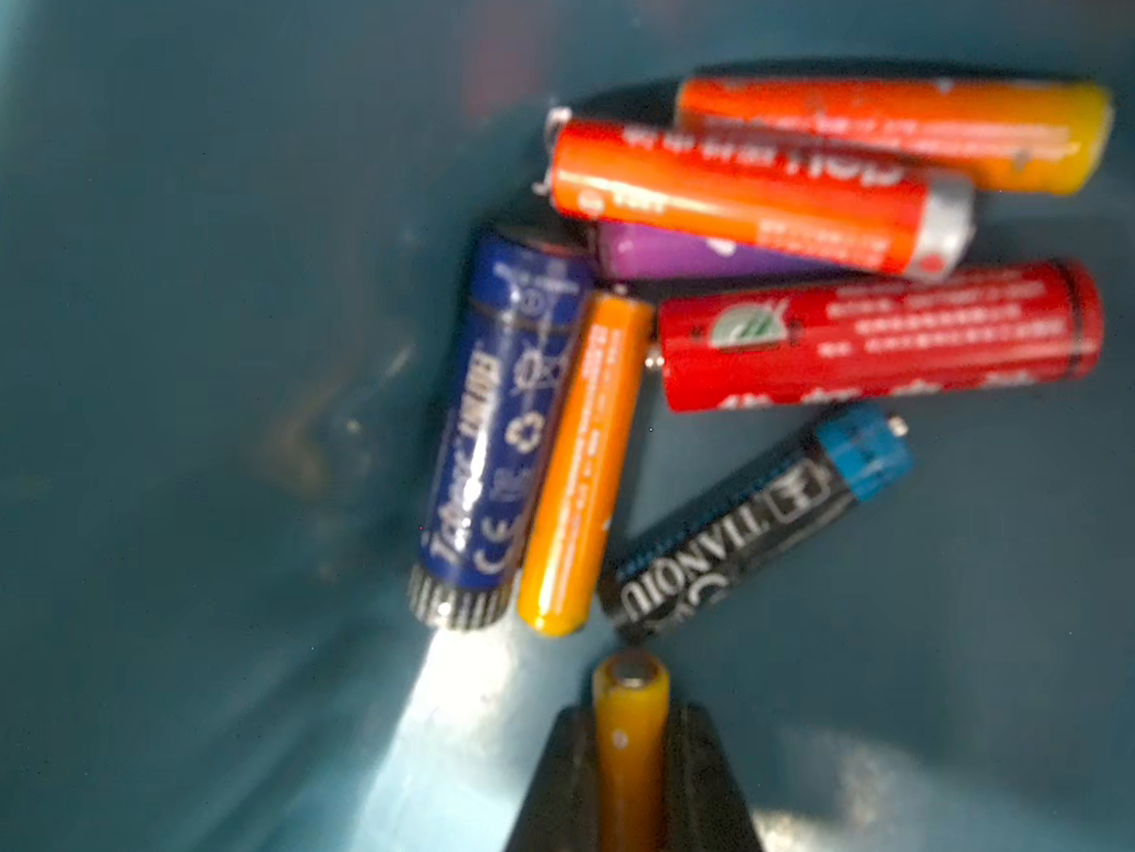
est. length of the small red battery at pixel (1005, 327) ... 5cm.
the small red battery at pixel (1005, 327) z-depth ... 7cm.
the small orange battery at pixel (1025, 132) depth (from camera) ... 6cm.
